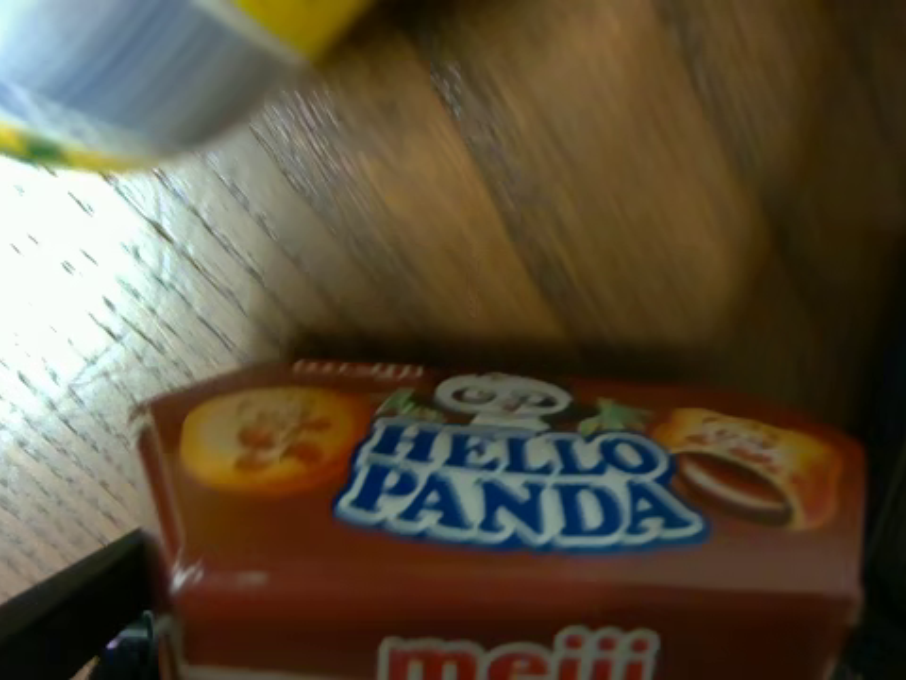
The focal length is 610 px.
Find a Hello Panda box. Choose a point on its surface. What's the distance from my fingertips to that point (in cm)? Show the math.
Where the fingertips would meet: pixel (453, 562), depth ≈ 9.5 cm
Hello Panda box: pixel (429, 526), depth ≈ 5.7 cm
Ahead = object depth - fingertip depth = 5.7 - 9.5 = -3.8 cm
Right of the fingertips ≈ -0.2 cm
Down from the fingertips ≈ -1.7 cm
Distance = √(ahead² + right² + down²) = √((-3.8)² + (-0.2)² + (-1.7)²) = 4.2 cm
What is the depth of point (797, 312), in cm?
8.7
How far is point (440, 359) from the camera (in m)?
0.087
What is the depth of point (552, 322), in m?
0.086
